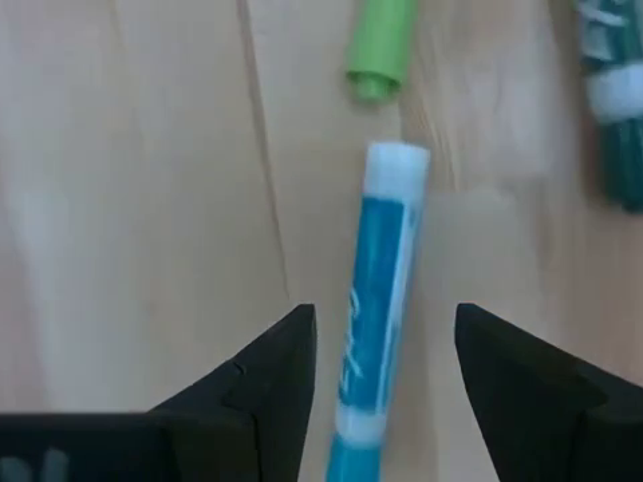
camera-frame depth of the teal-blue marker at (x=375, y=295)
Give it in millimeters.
125 mm
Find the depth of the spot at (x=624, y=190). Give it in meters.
0.118 m
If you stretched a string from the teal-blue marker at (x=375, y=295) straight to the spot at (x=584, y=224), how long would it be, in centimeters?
6.9 cm
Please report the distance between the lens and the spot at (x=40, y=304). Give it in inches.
6.2 in
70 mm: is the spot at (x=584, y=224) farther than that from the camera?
yes
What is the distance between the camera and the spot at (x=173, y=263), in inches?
5.9 in
